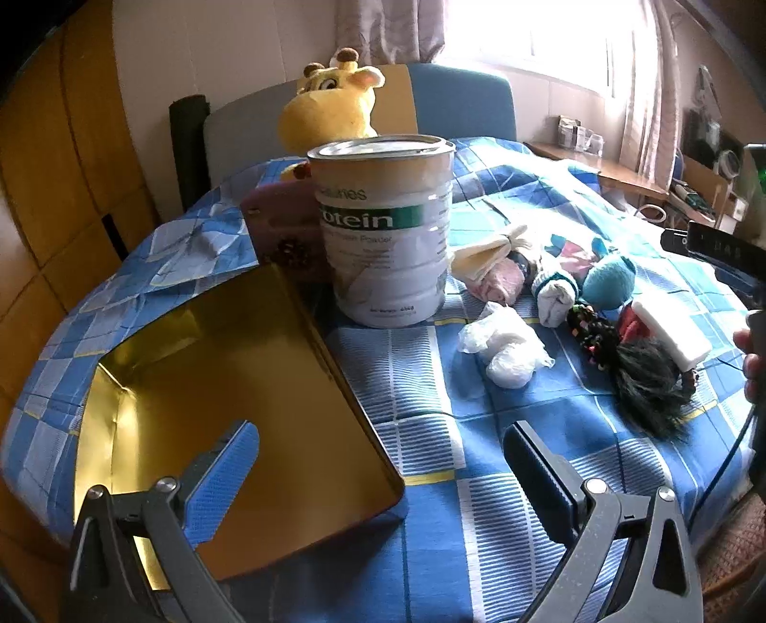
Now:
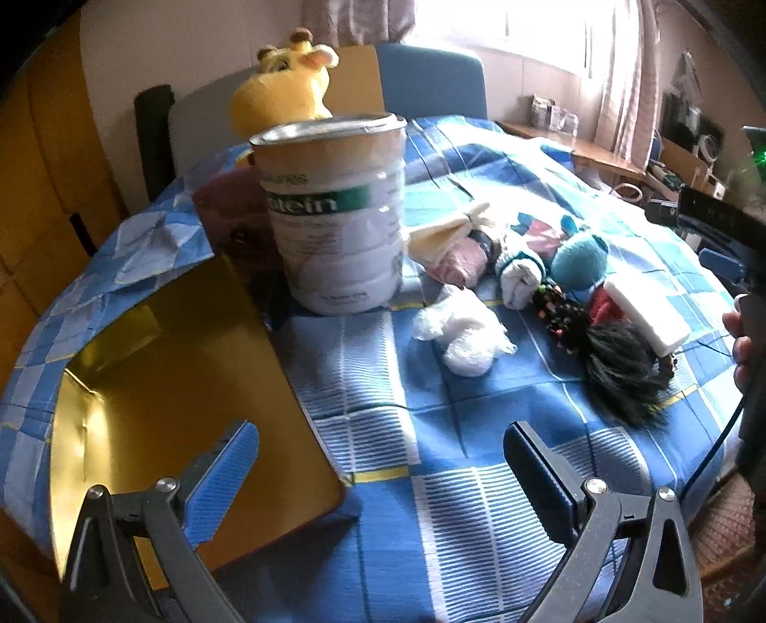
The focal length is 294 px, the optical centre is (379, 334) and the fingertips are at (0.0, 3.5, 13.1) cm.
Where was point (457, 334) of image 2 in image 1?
[500, 347]
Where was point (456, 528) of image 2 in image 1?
[497, 529]
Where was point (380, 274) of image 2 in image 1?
[426, 290]
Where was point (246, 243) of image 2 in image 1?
[293, 254]
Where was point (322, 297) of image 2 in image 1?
[371, 309]
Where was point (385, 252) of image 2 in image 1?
[432, 270]
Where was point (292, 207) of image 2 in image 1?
[349, 221]
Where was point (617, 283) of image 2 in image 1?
[644, 303]
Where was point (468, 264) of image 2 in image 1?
[508, 284]
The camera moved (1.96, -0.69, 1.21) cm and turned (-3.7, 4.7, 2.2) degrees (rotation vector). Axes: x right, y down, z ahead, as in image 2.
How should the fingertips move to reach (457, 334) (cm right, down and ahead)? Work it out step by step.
Match in image 1: (500, 347)
Lens distortion: too large to triangulate
Depth ≈ 21.4 cm
Right of the camera = (x - centre x) × depth / focal length = (457 - 379) × 21.4 / 294 = 5.7 cm
Down from the camera = (y - centre y) × depth / focal length = (334 - 334) × 21.4 / 294 = 0.0 cm
Offset = (right, down, depth) - fingertips = (5.7, 0.0, 21.4) - (0.0, 3.5, 13.1) = (5.7, -3.5, 8.3) cm
Between the fingers? no
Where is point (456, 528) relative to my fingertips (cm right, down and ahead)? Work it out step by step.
Match in image 1: (497, 529)
Lens distortion: too large to triangulate
Depth ≈ 14.5 cm
Right of the camera ≈ 4.6 cm
Down from the camera ≈ 11.7 cm
Offset = (right, down, depth) - fingertips = (4.6, 11.7, 14.5) - (0.0, 3.5, 13.1) = (4.6, 8.2, 1.4) cm
Between the fingers? no
